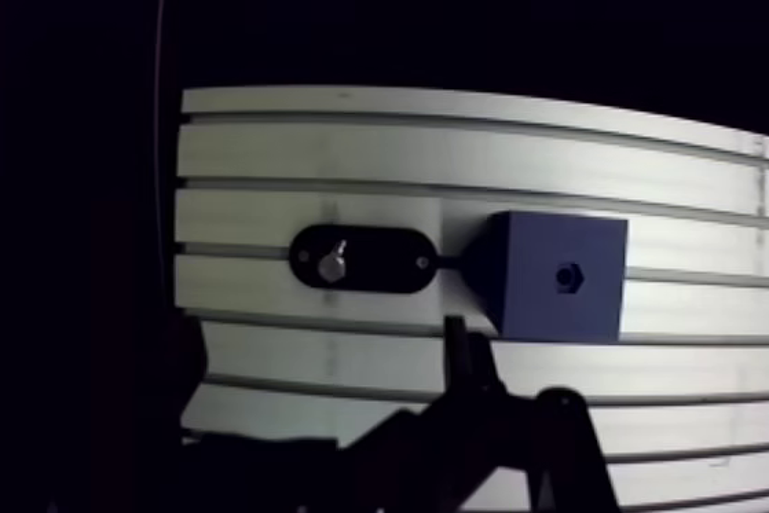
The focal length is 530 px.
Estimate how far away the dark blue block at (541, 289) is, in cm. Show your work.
True size ≈ 7.4 cm
Edges: (538, 340), (546, 214)
Size in the image = sqrt((546 - 538)^2 + (340 - 214)^2) = 126 px
Distance from the camera = focal length * true size / size in the image = 530 * 7.4 / 126 = 31.1 cm
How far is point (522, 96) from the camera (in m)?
0.36
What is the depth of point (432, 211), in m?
0.37
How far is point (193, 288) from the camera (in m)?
0.38
